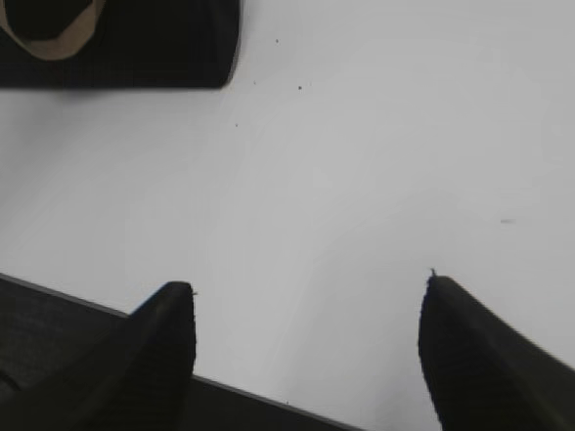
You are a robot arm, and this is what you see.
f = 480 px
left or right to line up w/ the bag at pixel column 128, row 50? From what I can see, left.
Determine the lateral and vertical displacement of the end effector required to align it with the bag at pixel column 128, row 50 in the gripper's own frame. Move 140 mm left and 34 mm up.
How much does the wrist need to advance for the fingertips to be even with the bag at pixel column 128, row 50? About 314 mm.
